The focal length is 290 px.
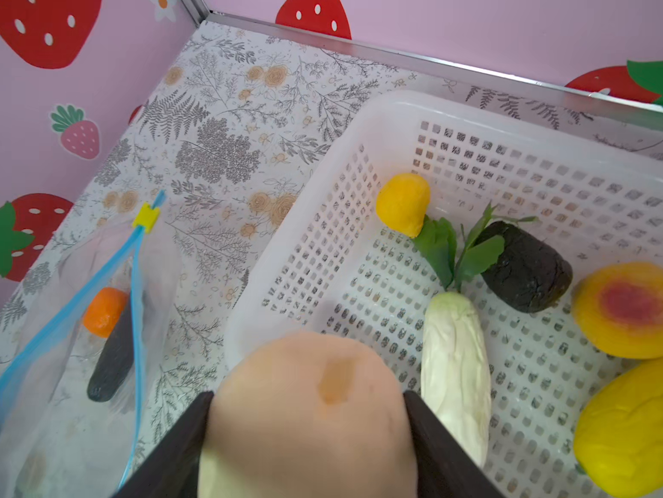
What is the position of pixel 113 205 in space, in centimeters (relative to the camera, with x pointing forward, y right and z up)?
(44.8, -36.3, 6.7)

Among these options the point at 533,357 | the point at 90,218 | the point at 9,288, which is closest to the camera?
the point at 533,357

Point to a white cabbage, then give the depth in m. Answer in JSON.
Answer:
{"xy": [455, 360], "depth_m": 0.243}

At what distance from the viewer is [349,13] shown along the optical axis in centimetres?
41.6

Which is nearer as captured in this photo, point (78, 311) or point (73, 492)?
point (78, 311)

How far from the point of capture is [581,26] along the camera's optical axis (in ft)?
0.99

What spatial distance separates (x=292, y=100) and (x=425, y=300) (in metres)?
0.32

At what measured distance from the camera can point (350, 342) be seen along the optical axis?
0.10 metres

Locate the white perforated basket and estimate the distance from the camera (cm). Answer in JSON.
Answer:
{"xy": [391, 111], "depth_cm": 25.9}

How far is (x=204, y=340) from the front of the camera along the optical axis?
347 millimetres

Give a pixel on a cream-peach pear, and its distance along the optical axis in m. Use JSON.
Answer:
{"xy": [303, 396], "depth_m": 0.073}

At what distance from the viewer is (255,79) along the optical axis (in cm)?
45.3

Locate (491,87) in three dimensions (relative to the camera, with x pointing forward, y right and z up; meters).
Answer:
(0.359, 0.189, 0.181)

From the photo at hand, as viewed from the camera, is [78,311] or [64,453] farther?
[64,453]

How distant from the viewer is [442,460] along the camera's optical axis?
69 millimetres

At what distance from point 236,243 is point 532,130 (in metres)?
0.32

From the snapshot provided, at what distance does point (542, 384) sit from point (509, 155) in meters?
0.19

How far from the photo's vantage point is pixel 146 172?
45.2 centimetres

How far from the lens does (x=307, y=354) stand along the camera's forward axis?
86mm

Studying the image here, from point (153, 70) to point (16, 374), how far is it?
619 millimetres
